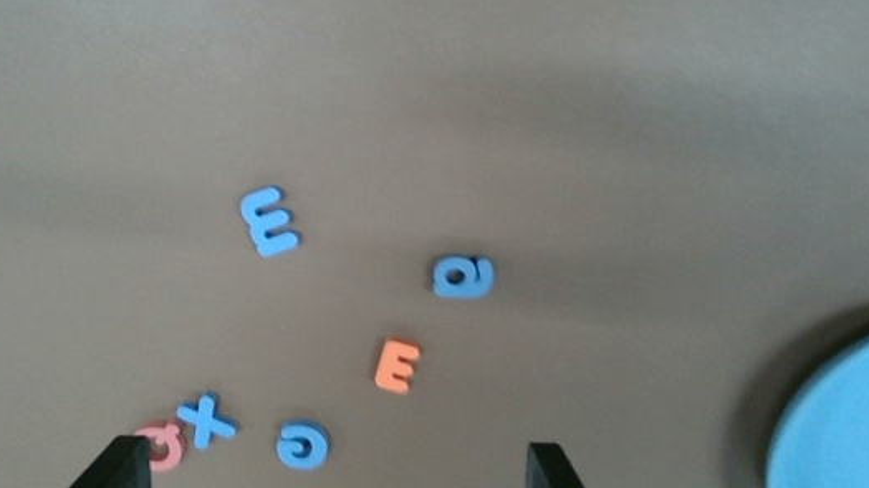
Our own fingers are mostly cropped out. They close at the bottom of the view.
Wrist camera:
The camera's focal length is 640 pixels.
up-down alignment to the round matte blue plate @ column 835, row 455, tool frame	down by 10cm
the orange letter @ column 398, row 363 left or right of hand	right
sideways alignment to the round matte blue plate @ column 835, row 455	right by 29cm
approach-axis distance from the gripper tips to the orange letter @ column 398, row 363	22cm
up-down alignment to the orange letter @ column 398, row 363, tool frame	down by 4cm
